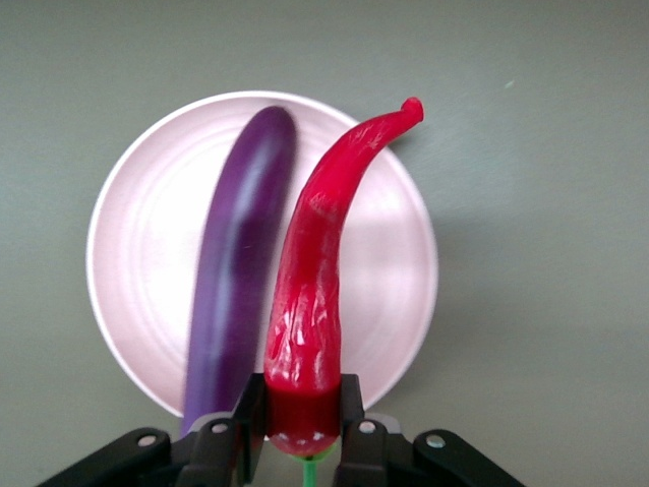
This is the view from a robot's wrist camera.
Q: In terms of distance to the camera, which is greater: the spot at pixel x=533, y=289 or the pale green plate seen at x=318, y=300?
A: not found
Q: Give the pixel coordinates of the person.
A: can't see any person
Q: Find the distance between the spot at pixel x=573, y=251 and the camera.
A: ~226 mm
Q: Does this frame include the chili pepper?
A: yes
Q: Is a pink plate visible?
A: yes
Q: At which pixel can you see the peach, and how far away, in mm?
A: not in frame
